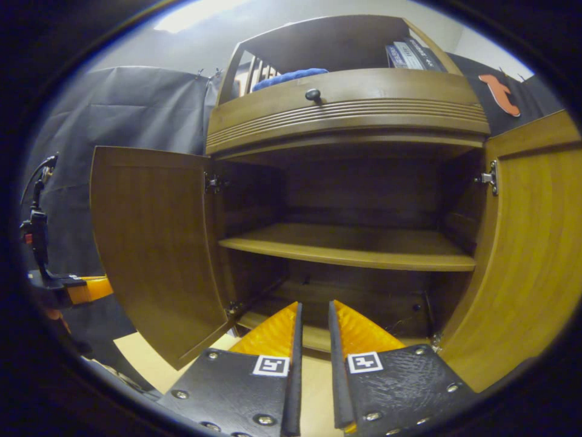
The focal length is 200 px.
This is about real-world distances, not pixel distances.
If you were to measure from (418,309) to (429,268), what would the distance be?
1.254 ft

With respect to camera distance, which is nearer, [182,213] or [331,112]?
[331,112]

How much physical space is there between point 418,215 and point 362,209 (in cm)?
18.3

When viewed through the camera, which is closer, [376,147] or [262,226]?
[376,147]

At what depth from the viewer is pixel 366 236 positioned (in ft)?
1.370

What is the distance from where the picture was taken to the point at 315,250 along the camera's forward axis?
33.9cm

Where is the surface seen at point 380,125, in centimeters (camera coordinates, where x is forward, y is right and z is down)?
(22.4, 12.3, -15.1)

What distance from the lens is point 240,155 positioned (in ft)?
1.217

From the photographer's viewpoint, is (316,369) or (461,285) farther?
(316,369)

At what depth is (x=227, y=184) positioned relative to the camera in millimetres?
439

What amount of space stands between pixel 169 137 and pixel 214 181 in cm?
74.7

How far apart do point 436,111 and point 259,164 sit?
1.545 feet

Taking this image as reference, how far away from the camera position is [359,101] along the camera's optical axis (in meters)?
0.233

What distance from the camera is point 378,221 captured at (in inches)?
22.06

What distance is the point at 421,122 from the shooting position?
0.629ft

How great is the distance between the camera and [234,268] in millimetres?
463

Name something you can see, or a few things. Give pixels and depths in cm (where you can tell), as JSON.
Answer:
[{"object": "blue cloth", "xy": [288, 76]}, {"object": "shoe cabinet", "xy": [346, 110], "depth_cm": 24.3}]

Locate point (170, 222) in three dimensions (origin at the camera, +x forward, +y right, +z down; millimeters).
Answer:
(309, -224, 7)
